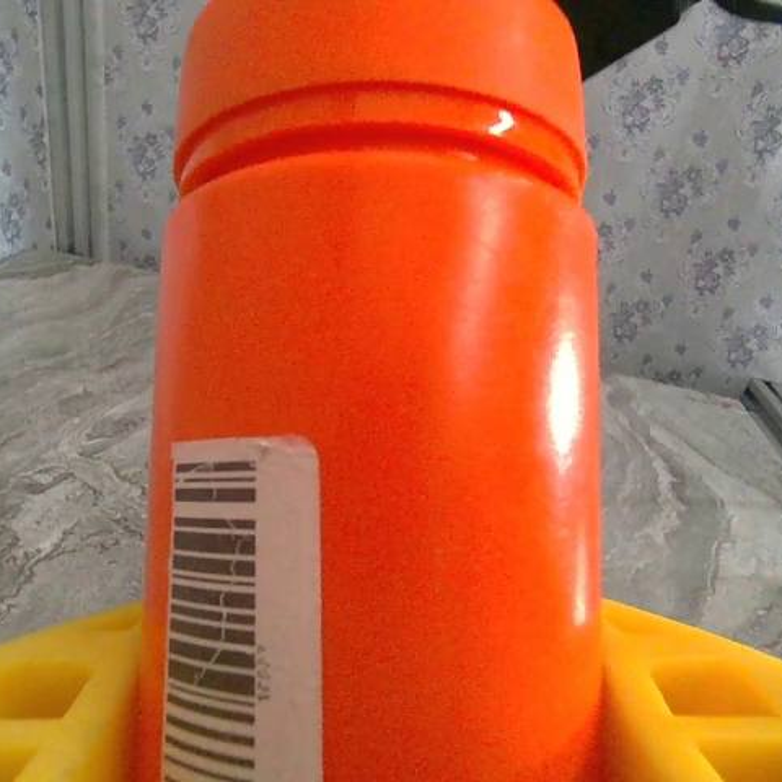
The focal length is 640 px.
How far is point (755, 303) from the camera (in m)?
0.620
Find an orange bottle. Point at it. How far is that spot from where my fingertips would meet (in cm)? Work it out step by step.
Where the fingertips would meet: pixel (367, 632), depth ≈ 9.3 cm
Orange bottle: pixel (373, 528), depth ≈ 5.3 cm
Forward = object depth - fingertip depth = 5.3 - 9.3 = -4.0 cm
Right of the fingertips ≈ 0.0 cm
Down from the fingertips ≈ -2.4 cm
Straight-line distance = sqrt(forward^2 + right^2 + down^2) = sqrt((-4.0)^2 + 0.0^2 + (-2.4)^2) = 4.7 cm
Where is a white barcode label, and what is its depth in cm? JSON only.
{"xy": [243, 683], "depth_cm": 5.4}
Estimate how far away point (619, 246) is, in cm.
61.9
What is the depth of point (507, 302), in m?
0.057
